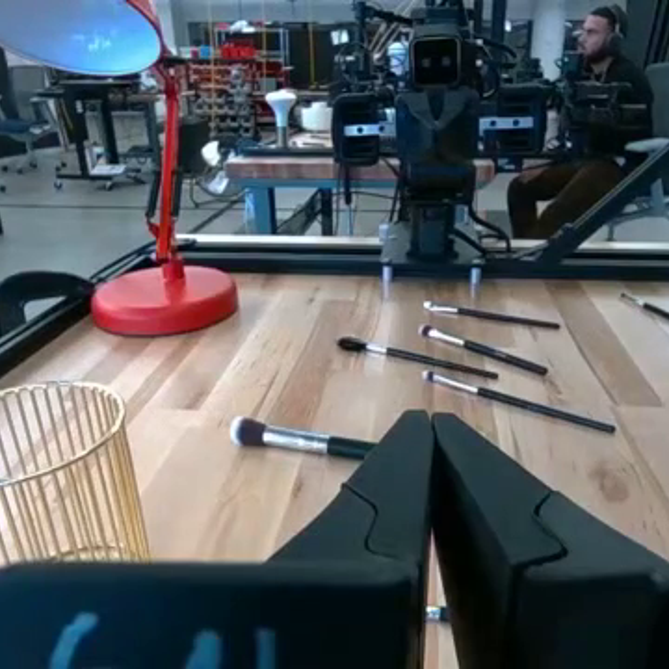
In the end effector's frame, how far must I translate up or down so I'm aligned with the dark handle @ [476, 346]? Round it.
down: 14 centimetres
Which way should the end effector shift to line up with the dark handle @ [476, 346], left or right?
right
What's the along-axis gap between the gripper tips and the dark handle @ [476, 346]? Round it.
42 centimetres
